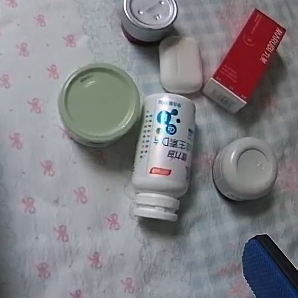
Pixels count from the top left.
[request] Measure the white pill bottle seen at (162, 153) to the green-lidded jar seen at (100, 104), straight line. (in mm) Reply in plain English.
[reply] The estimated distance from the green-lidded jar seen at (100, 104) to the white pill bottle seen at (162, 153) is 65 millimeters.
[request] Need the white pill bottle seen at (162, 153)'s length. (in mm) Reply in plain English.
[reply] At its longest, the white pill bottle seen at (162, 153) measures roughly 107 millimeters.
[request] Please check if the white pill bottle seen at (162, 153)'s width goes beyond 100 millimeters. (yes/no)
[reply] no
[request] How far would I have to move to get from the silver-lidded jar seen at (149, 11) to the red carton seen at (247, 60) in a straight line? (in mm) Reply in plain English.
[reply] The direct distance between the silver-lidded jar seen at (149, 11) and the red carton seen at (247, 60) works out to 105 millimeters.
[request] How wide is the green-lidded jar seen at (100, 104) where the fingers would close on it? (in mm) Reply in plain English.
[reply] The width of the green-lidded jar seen at (100, 104) is 71 millimeters.
